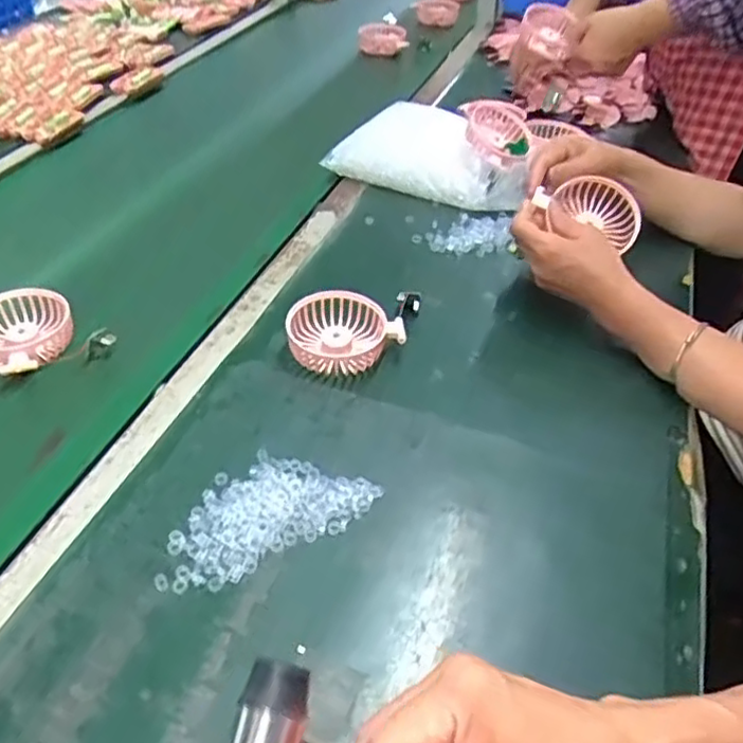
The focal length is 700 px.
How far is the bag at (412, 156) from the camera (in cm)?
89.7
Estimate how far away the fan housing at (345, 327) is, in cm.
63.8
